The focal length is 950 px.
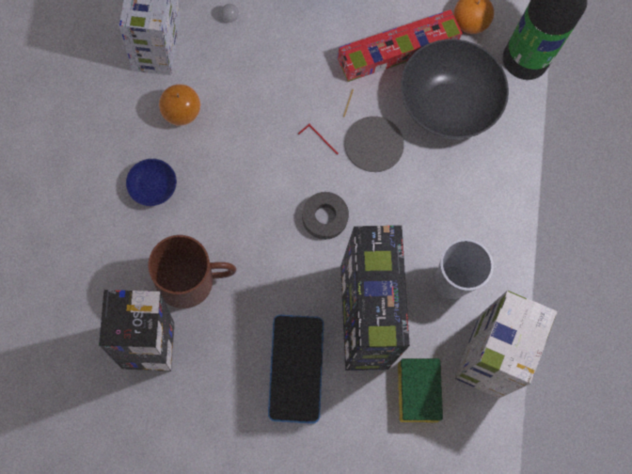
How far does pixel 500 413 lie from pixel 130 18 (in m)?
0.79

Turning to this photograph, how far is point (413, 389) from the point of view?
4.436ft

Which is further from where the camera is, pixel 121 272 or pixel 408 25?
pixel 408 25

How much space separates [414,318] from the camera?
1419mm

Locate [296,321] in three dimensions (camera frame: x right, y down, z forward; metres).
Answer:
(-0.029, 0.125, 1.399)

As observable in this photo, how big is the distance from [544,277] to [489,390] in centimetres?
92.3

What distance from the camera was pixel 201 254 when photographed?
1380 millimetres

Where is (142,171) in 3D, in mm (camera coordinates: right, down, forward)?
(-268, -101, 1452)

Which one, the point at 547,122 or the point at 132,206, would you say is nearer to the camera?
the point at 132,206

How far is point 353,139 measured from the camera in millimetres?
1489

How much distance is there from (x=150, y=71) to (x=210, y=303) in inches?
15.33

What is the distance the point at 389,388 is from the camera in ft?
4.55

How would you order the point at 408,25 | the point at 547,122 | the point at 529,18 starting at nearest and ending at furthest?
the point at 529,18 < the point at 408,25 < the point at 547,122

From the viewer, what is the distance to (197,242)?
1330mm

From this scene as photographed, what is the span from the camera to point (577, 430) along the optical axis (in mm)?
2146

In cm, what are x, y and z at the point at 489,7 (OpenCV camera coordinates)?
(27.5, -36.4, 151.1)

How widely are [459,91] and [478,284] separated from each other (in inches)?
13.38

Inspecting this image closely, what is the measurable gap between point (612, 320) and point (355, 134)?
3.362 ft

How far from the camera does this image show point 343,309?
1396 millimetres

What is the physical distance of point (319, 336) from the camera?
1.40m

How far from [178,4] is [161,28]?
0.14 m

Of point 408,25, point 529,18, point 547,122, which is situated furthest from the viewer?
point 547,122

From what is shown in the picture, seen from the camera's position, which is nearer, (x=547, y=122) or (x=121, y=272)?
(x=121, y=272)
